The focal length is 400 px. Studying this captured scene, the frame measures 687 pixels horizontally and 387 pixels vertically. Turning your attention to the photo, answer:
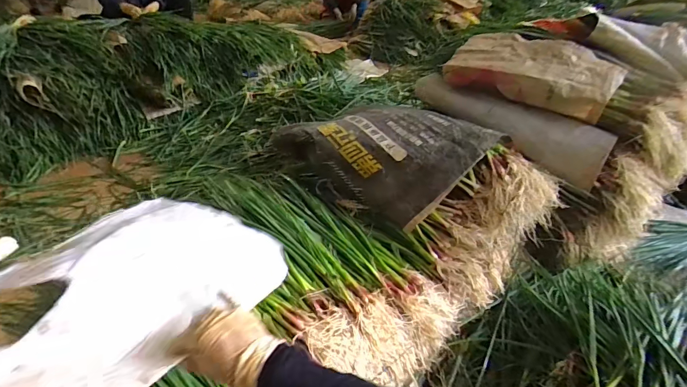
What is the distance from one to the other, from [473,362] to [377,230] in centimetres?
36.2

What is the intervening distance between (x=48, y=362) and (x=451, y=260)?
0.738 metres

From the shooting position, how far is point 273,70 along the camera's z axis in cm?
227.2

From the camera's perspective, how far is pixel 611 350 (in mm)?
711

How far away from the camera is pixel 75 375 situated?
1.463 feet

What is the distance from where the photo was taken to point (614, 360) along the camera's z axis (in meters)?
0.691

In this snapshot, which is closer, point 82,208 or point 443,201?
point 443,201

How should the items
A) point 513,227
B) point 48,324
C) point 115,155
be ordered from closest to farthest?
point 48,324 < point 513,227 < point 115,155

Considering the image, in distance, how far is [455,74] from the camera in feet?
3.706

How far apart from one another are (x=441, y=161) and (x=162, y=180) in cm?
119.3

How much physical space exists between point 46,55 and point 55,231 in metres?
0.744

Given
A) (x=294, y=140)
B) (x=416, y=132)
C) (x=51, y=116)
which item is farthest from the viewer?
(x=51, y=116)

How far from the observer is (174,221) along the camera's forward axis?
2.541 ft

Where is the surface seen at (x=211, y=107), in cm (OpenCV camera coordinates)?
(-68.7, -44.4, 205.4)

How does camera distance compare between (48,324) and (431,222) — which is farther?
(431,222)

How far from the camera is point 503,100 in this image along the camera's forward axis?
3.529 ft

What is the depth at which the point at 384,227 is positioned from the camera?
0.985m

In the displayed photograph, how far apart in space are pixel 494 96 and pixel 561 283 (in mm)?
514

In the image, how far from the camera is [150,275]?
617mm

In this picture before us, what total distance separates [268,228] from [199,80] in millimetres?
1476

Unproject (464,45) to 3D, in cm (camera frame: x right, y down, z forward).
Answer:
(36.4, -44.4, 118.9)

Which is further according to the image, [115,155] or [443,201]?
[115,155]

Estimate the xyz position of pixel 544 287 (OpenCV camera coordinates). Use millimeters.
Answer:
(485, 228, 954)
